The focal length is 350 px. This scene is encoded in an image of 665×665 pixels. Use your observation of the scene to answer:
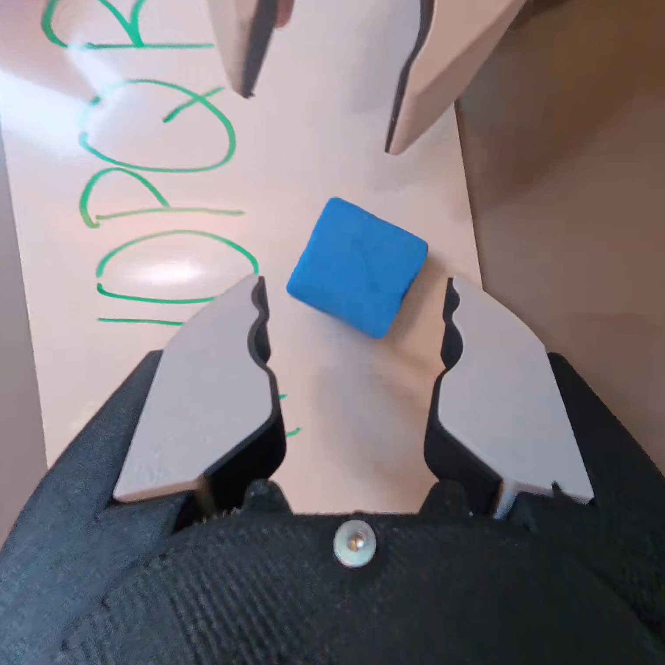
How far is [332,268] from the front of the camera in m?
0.145

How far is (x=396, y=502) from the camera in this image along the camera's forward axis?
184 millimetres

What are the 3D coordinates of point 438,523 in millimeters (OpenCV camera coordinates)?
(16, 28, 54)

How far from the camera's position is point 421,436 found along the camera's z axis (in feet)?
0.591

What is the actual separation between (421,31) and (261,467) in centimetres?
11.4

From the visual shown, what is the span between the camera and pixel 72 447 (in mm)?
73

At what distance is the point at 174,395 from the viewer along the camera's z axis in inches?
3.21

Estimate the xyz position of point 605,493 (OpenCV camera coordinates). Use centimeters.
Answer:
(4.7, 2.7, 6.0)

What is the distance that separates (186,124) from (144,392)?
156mm

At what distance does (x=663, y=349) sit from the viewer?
16.7cm

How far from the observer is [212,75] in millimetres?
174

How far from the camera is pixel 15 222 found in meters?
0.188

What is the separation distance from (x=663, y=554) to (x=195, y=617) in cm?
6.6

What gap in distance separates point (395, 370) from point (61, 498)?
13.8cm

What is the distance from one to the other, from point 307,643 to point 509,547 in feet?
0.095

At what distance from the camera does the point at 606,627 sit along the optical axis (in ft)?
0.144

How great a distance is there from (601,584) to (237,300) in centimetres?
10.1

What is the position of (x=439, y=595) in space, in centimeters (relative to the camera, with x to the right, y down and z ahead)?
(1.4, 3.3, 4.7)
